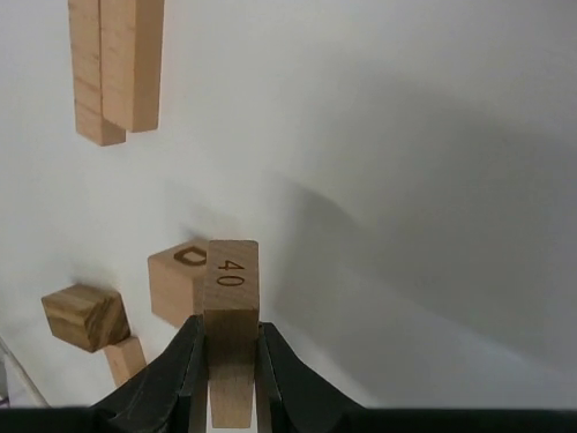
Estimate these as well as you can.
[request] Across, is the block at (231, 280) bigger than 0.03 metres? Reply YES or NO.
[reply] NO.
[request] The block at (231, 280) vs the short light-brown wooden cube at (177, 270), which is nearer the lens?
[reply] The block.
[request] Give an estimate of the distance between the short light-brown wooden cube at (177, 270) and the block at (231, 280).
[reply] ~2.6 inches.
